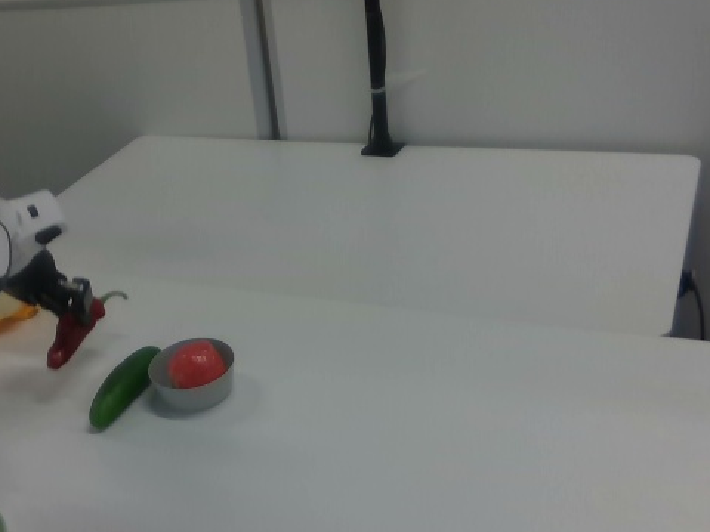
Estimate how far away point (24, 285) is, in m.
1.142
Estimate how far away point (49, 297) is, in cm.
119.2
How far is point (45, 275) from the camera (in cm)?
115.3
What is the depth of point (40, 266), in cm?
114.2
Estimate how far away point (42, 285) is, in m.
1.157
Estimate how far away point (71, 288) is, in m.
1.181
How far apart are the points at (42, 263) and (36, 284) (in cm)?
2.8
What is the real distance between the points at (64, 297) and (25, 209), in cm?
15.6
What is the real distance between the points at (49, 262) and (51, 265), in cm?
0.5
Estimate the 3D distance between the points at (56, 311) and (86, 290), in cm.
9.9
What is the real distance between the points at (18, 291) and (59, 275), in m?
0.058
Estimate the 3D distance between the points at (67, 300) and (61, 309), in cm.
6.6
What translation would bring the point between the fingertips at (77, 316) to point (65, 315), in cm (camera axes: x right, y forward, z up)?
-1.8, 0.4, 0.2
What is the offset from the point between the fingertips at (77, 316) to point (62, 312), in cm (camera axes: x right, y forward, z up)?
-2.1, -0.3, 0.6
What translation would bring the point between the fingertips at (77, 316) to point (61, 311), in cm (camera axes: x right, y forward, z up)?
-2.2, -0.7, 0.8
